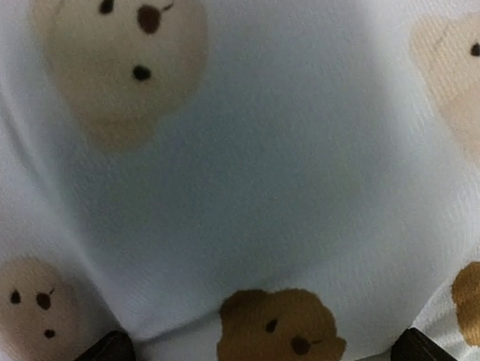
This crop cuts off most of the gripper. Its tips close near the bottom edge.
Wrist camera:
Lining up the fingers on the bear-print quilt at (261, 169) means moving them 0.00 m left and 0.06 m up.
